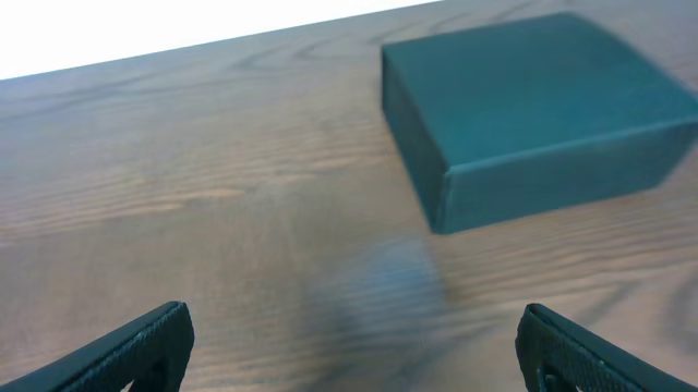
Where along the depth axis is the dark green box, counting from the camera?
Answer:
10.1 in
